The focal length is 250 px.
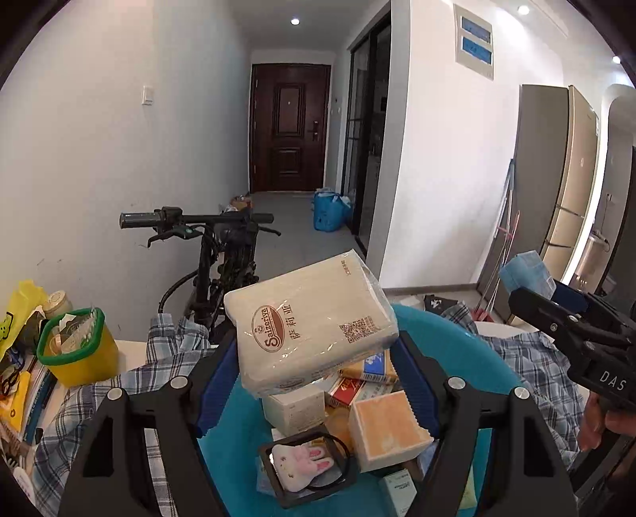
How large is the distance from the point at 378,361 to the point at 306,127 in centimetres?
384.0

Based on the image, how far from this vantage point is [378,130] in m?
1.93

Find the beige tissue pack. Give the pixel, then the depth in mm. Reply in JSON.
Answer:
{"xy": [311, 319], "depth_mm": 110}

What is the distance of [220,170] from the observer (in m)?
2.05

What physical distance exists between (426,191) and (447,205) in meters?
0.20

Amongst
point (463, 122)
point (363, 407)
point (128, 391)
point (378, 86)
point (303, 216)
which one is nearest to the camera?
point (363, 407)

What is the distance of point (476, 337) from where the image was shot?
0.838 ft

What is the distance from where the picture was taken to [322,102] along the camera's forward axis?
3.12m

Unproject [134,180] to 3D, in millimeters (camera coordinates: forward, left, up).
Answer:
(746, 757, 365)

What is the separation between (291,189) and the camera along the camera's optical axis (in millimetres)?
3858

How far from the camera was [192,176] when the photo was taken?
1.40 metres

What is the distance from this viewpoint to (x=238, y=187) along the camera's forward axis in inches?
116.01

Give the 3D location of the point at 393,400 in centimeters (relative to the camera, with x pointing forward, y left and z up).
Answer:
(18.4, -6.6, -11.5)

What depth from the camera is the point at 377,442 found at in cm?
15.3

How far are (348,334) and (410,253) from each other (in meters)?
1.56

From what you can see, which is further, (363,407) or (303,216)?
(303,216)

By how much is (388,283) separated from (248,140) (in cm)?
307.3

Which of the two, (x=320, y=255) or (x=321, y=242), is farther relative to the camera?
(x=321, y=242)
